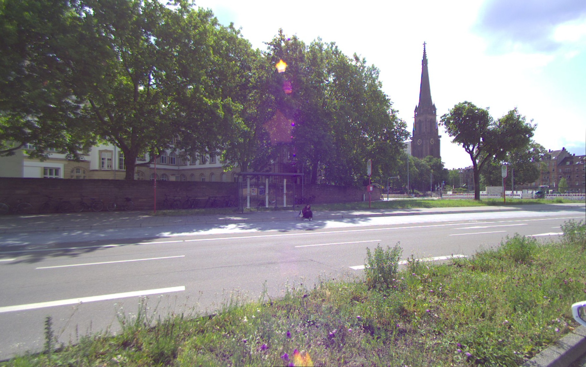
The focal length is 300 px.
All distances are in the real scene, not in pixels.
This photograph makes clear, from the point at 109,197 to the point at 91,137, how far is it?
40.3 ft

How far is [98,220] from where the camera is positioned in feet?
47.9

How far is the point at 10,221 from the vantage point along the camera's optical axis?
1410 centimetres

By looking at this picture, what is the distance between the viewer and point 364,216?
17794 millimetres

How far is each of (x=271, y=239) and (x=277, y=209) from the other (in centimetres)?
1032

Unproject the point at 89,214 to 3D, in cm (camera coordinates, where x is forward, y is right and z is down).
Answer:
(1737, -1191, 159)

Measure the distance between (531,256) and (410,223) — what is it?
9262 mm

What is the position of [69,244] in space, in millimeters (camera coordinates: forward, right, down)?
(9711, -7308, 1815)

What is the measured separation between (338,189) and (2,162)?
117 ft

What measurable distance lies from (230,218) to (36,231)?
809 centimetres

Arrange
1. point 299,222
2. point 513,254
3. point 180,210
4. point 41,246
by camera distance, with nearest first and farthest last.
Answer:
point 513,254, point 41,246, point 299,222, point 180,210

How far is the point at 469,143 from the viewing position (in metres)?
35.5

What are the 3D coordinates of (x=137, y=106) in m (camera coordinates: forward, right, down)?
(18.94, -9.92, -4.76)

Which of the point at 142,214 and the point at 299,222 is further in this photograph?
the point at 142,214

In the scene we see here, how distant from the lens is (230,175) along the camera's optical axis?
187ft

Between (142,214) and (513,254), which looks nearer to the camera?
(513,254)

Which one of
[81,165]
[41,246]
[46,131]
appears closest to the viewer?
[41,246]

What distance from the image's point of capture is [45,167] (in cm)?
4472

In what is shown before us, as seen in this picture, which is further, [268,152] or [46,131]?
[268,152]

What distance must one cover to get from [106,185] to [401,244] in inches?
828

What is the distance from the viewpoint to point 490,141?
33.1 metres

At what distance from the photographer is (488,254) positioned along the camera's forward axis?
6.21 m

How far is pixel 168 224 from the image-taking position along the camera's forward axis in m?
14.3
